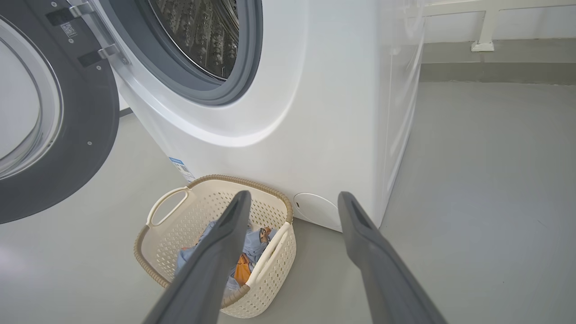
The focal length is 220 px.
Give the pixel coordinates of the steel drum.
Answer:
(202, 36)

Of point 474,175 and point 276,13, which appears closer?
point 276,13

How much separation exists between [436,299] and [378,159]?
25.9 cm

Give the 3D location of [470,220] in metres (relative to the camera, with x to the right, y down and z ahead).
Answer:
(0.363, 0.081, 0.429)

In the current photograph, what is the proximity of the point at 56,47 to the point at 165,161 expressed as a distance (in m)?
0.578

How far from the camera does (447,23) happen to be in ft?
2.825

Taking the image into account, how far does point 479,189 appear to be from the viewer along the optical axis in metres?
0.474

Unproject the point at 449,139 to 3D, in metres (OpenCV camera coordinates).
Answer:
(0.448, -0.114, 0.604)

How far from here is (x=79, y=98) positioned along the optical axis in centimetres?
39.7

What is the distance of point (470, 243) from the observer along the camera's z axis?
1.311ft

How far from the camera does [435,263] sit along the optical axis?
0.391 m

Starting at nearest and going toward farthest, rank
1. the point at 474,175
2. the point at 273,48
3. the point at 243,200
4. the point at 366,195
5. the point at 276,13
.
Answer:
1. the point at 243,200
2. the point at 276,13
3. the point at 273,48
4. the point at 366,195
5. the point at 474,175

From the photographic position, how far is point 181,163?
0.623 m

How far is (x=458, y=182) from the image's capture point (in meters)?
0.499

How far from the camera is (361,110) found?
245mm

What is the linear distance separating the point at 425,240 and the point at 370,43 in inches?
15.14

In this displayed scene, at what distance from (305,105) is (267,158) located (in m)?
0.145

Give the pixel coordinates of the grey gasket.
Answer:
(243, 85)

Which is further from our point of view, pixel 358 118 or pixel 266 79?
pixel 266 79
